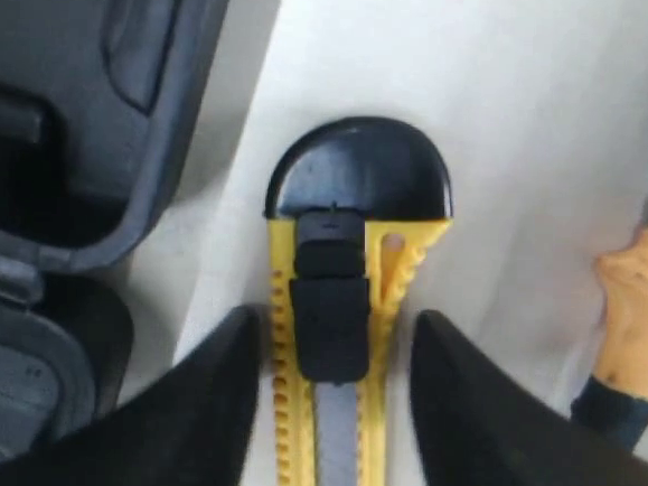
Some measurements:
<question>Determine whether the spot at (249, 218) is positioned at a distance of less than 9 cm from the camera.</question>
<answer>No.</answer>
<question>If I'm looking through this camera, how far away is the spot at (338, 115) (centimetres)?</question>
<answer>11.2 cm.</answer>
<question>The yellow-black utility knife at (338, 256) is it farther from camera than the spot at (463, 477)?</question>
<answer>Yes.</answer>
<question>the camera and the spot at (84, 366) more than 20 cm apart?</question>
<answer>No.</answer>
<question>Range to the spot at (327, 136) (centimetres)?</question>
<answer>10.9 cm.</answer>
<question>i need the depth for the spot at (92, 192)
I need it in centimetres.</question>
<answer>10.9 cm.</answer>
